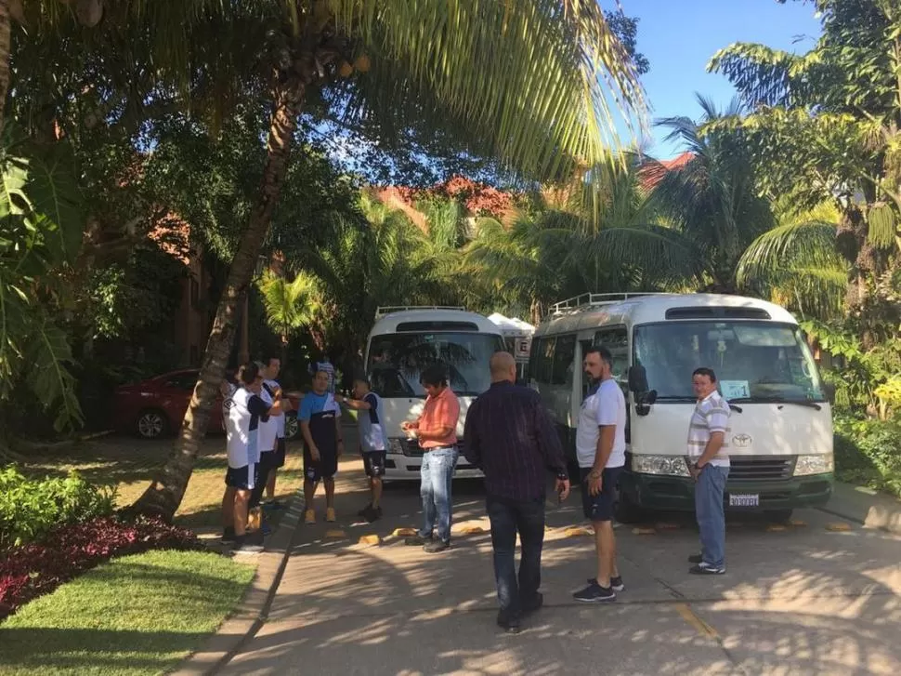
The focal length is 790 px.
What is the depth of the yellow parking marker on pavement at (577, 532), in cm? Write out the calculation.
Edge pixels: (563, 532), (592, 530)
Physical size ~ 31.5 cm
Size in the image = sqrt((592 - 563)**2 + (532 - 530)**2) = 29 px
Depth = focal length * physical size / size in the image = 790 * 31.5 / 29 = 858.1 cm
